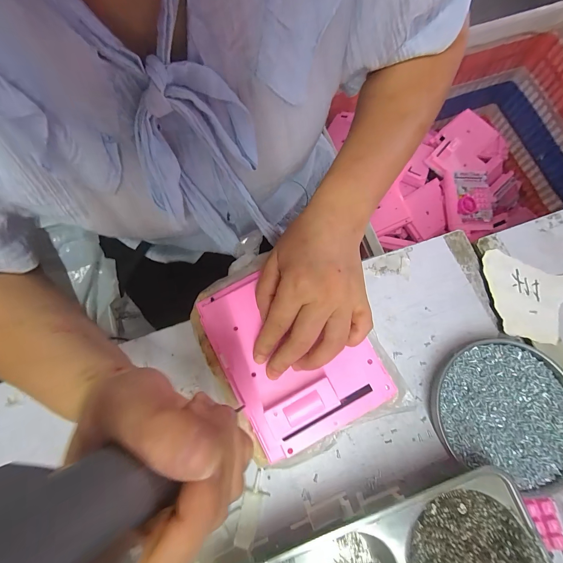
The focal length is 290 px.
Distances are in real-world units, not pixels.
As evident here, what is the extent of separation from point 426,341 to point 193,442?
11.10 inches

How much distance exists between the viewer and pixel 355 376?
0.25 m

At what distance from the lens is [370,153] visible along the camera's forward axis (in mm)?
262

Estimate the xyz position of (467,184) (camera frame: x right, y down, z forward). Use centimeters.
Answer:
(48.6, -25.2, 75.2)

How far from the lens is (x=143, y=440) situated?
0.10 meters

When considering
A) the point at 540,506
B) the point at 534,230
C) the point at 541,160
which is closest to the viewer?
the point at 540,506

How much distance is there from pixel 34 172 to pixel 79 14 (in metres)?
0.10

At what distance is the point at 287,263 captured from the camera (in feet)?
0.75

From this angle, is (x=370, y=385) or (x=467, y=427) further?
(x=467, y=427)

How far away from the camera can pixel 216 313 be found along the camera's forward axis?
0.27 metres

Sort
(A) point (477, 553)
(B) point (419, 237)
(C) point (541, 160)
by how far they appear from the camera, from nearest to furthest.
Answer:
(A) point (477, 553) → (B) point (419, 237) → (C) point (541, 160)

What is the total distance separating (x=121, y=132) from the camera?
18.9 centimetres

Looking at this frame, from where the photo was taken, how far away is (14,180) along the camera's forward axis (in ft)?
0.61

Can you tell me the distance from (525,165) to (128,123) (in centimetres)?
132.0

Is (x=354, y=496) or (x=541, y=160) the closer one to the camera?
(x=354, y=496)

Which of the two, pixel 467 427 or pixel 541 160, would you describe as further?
pixel 541 160

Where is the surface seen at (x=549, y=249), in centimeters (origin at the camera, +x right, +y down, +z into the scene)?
(31.9, -3.8, 33.9)

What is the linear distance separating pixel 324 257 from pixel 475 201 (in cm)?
73.0

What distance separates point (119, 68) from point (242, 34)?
7.4 centimetres

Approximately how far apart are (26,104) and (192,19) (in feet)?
0.32

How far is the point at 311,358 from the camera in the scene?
233 mm

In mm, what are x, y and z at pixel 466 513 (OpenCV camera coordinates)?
(154, 193, 232)

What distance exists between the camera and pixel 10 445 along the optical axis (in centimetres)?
29.0
